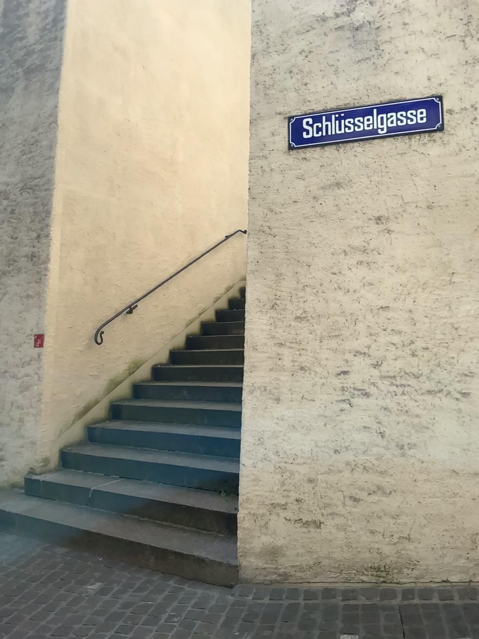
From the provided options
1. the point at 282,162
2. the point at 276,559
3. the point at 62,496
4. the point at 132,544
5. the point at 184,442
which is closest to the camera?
the point at 276,559

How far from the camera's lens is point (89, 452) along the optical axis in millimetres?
4809

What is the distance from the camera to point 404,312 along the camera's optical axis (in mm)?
3002

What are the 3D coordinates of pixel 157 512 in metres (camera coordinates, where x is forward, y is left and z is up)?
(3.91, 0.61, -1.42)

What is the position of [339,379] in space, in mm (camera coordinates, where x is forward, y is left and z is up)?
(3062, -568, -355)

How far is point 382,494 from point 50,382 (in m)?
3.23

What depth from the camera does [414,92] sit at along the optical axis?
312 centimetres

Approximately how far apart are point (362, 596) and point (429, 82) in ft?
9.46

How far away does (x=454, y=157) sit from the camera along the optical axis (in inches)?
119

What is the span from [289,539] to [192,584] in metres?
0.67

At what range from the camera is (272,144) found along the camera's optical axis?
3324mm

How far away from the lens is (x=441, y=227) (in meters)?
2.99

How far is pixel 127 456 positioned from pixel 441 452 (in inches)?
110

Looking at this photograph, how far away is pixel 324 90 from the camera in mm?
3270

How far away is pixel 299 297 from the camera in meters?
3.18

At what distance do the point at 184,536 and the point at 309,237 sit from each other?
82.6 inches

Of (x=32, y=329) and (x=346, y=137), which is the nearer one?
(x=346, y=137)

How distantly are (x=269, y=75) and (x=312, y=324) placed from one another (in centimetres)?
162

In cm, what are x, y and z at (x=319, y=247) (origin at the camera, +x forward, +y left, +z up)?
(317, -47, 42)

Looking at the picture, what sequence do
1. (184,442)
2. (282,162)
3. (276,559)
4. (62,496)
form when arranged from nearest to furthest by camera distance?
(276,559) < (282,162) < (62,496) < (184,442)

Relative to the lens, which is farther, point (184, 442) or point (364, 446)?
point (184, 442)

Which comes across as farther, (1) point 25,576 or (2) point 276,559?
(1) point 25,576

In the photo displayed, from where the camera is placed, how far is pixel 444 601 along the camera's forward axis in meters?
2.66
